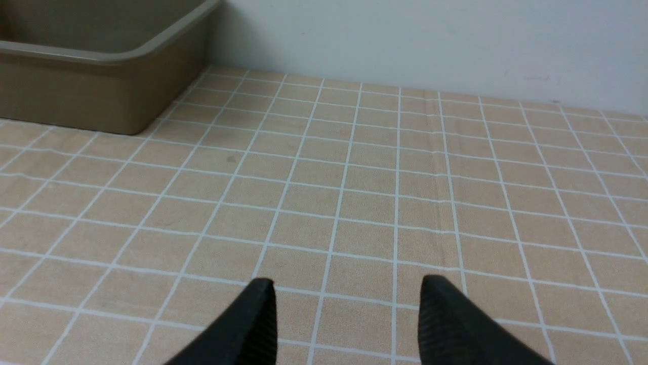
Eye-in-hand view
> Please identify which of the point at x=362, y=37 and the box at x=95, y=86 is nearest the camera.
The box at x=95, y=86
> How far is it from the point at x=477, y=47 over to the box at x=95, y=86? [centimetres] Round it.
About 40 centimetres
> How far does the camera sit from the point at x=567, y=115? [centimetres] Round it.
About 54 centimetres
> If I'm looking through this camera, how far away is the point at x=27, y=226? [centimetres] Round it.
About 33 centimetres
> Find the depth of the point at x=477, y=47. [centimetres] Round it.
About 53 centimetres
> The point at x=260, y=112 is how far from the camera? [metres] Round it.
About 0.50 metres
